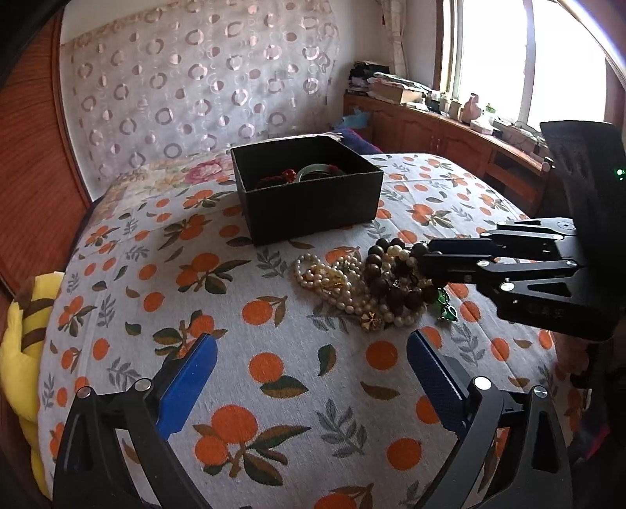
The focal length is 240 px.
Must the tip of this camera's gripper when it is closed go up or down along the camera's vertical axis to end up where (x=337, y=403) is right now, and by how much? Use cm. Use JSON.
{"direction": "down", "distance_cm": 4.4}

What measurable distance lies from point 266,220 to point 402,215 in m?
0.153

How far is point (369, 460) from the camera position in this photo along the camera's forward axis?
0.316 feet

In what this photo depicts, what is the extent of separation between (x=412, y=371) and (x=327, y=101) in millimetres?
2308

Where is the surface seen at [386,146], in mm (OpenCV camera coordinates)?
(582, -945, 1661)

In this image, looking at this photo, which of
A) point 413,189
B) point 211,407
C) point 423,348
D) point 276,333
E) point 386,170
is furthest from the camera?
point 386,170

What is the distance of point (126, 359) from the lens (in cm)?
13.0

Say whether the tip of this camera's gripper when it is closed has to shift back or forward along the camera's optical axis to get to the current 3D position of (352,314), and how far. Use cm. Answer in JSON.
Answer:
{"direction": "forward", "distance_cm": 3.5}

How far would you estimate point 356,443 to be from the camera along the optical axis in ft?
0.342

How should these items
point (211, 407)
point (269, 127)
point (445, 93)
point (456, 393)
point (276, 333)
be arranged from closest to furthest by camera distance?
1. point (456, 393)
2. point (211, 407)
3. point (276, 333)
4. point (445, 93)
5. point (269, 127)

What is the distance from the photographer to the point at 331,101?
184.0cm

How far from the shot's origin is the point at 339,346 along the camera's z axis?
149 millimetres

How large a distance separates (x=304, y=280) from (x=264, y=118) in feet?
6.796

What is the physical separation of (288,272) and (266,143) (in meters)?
0.172

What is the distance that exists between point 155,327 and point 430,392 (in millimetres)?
182

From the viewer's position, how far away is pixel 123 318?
153 mm

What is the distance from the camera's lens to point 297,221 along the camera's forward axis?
20.8 centimetres

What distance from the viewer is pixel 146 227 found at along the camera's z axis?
0.792ft

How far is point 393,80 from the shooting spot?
4.339ft

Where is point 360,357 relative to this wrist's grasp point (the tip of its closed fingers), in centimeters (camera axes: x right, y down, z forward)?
(3.0, 2.2, 1.2)

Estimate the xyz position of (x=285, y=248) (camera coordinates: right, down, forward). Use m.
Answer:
(-0.025, -0.016, 0.213)

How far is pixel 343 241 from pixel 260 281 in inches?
3.33

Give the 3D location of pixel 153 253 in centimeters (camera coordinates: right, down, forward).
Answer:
(-16.3, -1.3, 20.8)

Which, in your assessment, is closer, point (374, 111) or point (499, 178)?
point (499, 178)

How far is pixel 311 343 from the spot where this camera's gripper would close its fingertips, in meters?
0.024

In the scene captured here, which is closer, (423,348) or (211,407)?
(423,348)

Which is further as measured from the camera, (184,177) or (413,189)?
(184,177)
